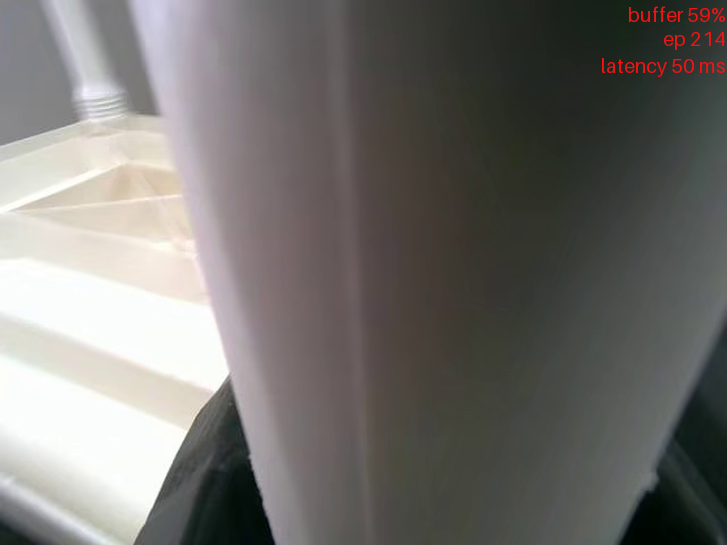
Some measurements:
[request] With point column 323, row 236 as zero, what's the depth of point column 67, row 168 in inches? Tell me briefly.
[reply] by 11.8 inches
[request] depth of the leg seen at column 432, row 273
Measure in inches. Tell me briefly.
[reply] Roughly 1.8 inches from the viewpoint.
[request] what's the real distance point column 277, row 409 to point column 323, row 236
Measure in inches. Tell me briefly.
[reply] That's roughly 1.1 inches.
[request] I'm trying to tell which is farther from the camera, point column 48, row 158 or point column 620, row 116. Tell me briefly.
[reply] Point column 48, row 158.
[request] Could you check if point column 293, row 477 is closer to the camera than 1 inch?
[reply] no
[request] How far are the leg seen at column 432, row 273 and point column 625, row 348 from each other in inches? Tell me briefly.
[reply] About 1.1 inches apart.
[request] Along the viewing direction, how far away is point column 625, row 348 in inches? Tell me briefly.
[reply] 2.1 inches or so.
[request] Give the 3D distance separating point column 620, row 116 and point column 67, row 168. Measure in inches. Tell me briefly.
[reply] About 15.7 inches, straight-line.
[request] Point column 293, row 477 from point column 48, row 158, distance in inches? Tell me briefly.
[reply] Somewhere around 15.8 inches.
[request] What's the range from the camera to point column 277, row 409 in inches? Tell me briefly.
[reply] Approximately 2.4 inches.
